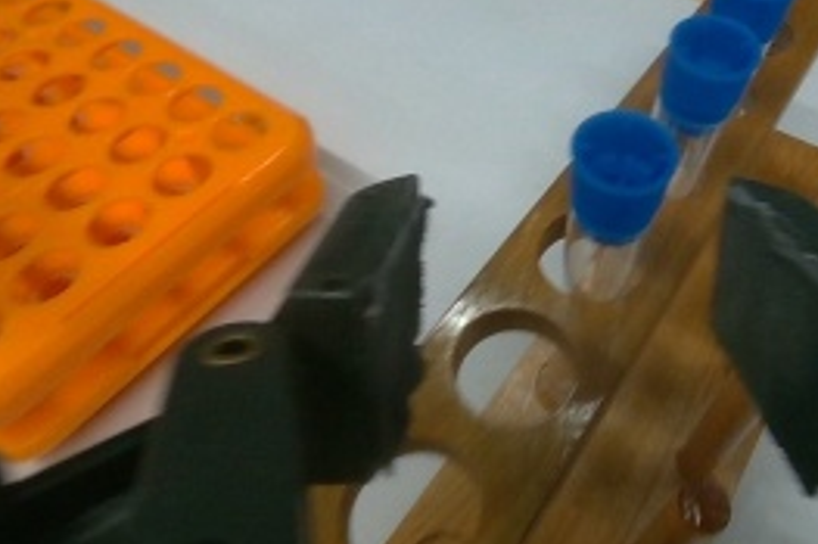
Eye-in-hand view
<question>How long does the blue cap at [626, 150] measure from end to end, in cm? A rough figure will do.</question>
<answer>That's around 2 centimetres.</answer>
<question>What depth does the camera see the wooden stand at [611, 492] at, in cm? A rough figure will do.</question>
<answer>I'd say 18 centimetres.</answer>
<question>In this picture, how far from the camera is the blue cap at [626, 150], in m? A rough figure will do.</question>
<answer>About 0.11 metres from the camera.</answer>
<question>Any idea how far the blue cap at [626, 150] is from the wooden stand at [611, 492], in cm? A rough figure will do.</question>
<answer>Around 11 centimetres.</answer>
